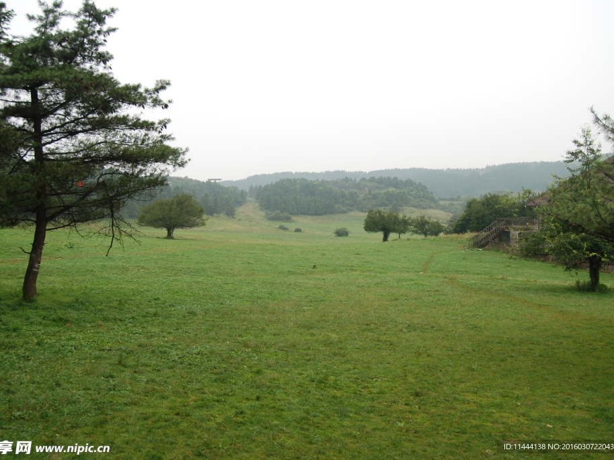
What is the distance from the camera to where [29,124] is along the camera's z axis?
13.0 metres

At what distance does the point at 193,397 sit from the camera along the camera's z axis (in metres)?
7.82

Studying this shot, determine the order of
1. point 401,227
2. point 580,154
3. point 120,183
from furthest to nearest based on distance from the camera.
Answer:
point 401,227, point 580,154, point 120,183

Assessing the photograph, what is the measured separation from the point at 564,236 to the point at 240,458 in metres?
22.1

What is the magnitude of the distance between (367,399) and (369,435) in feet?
4.80

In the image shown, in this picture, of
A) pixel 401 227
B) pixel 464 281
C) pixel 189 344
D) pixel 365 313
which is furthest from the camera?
pixel 401 227

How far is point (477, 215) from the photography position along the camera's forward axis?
71.6 m

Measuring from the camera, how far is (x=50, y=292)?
609 inches

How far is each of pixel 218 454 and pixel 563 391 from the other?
733 centimetres

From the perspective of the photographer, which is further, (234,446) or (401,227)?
(401,227)

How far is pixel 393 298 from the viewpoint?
2039 cm

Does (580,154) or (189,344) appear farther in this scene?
(580,154)

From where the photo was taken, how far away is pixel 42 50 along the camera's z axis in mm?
13013

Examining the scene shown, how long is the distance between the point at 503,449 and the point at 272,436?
353 centimetres

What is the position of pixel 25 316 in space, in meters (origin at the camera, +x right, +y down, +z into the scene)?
(-7.91, 2.44, 12.04)

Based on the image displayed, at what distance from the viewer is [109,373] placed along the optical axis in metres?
8.63

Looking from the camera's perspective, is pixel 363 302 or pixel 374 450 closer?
pixel 374 450

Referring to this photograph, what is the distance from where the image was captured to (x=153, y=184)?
1362 centimetres

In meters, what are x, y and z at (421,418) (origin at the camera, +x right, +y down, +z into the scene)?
(2.01, 3.32, 7.45)

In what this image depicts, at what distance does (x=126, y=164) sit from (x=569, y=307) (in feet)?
63.1

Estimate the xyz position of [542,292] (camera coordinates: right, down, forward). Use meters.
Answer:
(12.87, 3.42, 23.05)

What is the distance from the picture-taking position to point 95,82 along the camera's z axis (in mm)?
12459

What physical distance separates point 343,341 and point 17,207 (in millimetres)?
10429
